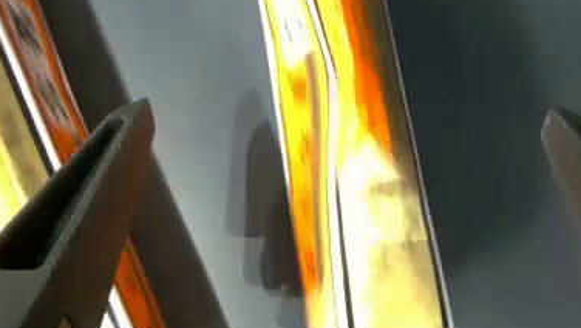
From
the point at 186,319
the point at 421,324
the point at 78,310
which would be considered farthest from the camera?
the point at 186,319

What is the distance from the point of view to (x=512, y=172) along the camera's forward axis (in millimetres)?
229

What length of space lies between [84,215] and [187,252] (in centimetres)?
12.6

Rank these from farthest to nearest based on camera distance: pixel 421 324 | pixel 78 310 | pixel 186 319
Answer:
pixel 186 319 → pixel 421 324 → pixel 78 310

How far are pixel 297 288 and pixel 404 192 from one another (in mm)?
79

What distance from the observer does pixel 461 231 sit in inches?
8.85

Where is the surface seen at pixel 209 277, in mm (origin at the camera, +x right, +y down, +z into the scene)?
(-33, 47, 212)

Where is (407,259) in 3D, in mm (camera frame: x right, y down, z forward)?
(36, 29, 155)

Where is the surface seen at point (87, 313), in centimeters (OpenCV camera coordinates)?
(-3.6, 2.6, 9.2)

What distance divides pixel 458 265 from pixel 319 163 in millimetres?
94

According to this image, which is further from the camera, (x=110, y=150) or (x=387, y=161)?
(x=387, y=161)

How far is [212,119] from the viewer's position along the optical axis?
0.220 meters

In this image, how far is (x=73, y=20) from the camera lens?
0.220 metres

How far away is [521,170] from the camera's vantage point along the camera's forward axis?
23.0 cm

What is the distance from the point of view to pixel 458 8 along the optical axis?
0.783 ft

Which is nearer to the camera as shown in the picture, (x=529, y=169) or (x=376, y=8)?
(x=376, y=8)

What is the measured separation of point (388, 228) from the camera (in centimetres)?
15.6

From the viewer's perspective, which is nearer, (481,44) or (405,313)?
(405,313)

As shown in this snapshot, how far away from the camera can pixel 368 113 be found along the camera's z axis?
159 millimetres

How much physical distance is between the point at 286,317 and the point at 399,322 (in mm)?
72

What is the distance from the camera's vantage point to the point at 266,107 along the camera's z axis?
0.224 m

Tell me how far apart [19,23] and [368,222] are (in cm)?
13.8

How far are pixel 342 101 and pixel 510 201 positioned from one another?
11.5cm
